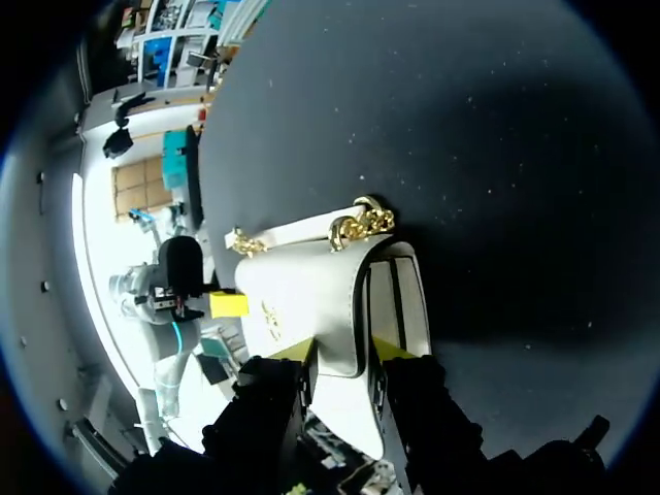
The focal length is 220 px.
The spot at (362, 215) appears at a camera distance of 12 cm.
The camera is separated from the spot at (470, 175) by 8 cm.
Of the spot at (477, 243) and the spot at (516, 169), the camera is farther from the spot at (477, 243).
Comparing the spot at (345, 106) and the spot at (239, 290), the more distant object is the spot at (239, 290).
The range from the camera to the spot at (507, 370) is 8 cm.
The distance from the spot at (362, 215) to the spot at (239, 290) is 16 cm.
